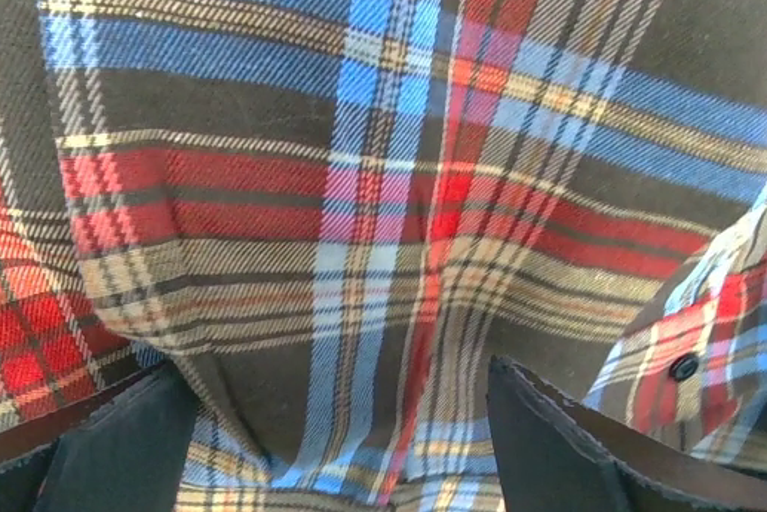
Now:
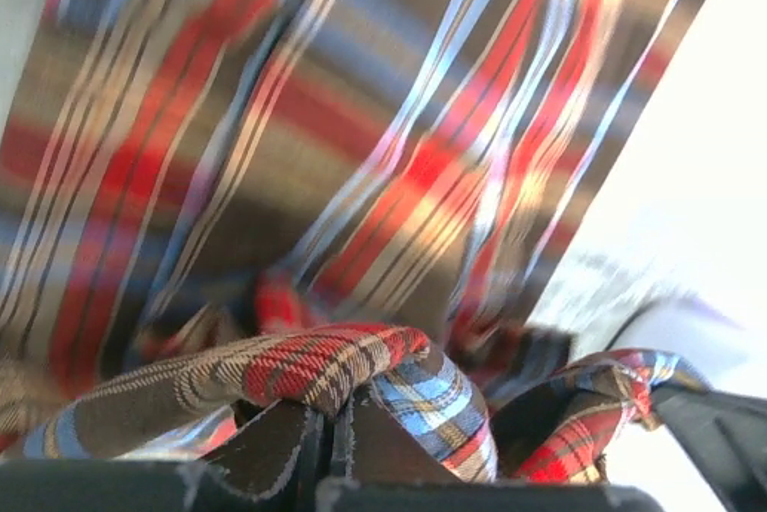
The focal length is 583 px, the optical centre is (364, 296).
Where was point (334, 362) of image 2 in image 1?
moved
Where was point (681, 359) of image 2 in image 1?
out of view
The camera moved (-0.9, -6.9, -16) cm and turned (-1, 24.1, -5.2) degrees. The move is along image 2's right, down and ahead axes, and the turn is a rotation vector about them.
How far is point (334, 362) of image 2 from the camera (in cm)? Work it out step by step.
Same point in image 1: it moved, so can't triangulate
Estimated depth ≈ 11.9 cm
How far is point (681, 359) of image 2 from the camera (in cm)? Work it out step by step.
Same point in image 1: out of view, so can't triangulate
Estimated depth ≈ 32.1 cm
